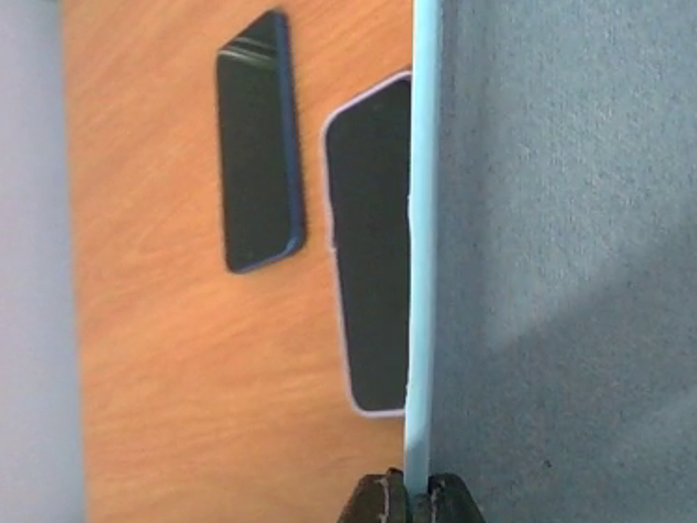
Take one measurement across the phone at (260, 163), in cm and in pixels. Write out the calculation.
Real size ≈ 14.6 cm
Edge pixels: (253, 22), (265, 263)
Size in the image = √((265 - 253)² + (263 - 22)²) = 241 px
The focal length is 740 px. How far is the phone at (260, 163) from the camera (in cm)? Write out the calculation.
Distance = focal length · real size / size in the image = 740 · 14.6 / 241 = 44.8 cm
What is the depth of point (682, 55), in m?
0.09
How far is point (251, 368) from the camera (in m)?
0.43
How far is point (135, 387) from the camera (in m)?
0.55
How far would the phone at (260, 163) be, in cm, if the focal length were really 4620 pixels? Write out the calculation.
Distance = focal length · real size / size in the image = 4620 · 14.6 / 241 = 279.9 cm
